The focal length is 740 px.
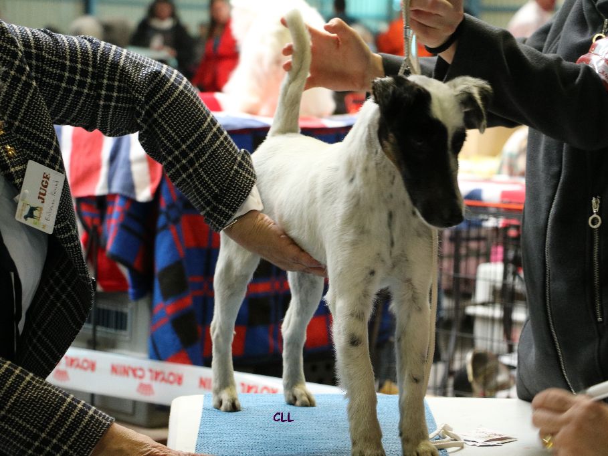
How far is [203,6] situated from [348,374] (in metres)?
7.48

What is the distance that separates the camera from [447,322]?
13.9 feet

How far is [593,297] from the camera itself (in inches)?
54.1

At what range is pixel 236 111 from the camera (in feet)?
9.99

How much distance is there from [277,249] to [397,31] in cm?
500

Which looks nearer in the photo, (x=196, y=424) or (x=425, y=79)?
(x=425, y=79)

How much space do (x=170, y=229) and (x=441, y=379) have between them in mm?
1625

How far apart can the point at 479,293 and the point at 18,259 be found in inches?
122

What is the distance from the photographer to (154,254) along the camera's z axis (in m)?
2.84

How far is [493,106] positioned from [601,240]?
34 cm

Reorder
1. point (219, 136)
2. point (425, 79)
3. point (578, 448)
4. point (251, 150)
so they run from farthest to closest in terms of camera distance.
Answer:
point (251, 150), point (219, 136), point (425, 79), point (578, 448)

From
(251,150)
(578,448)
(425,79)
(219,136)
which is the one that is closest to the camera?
(578,448)

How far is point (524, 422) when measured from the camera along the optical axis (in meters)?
1.54

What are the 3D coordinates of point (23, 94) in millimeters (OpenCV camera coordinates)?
(-435, -207, 1145)

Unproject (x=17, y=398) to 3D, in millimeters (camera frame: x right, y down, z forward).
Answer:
(-378, 224, 974)

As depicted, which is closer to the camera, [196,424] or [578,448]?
[578,448]

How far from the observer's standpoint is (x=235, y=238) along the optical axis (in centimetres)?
141

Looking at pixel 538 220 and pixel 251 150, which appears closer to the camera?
pixel 538 220

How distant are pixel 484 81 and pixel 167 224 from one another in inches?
70.2

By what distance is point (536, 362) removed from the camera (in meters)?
1.54

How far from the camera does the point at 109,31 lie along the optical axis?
6840 millimetres

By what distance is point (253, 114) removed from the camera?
3062 millimetres

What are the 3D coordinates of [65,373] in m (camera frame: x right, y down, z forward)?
(-1.02, 0.62, 3.15)
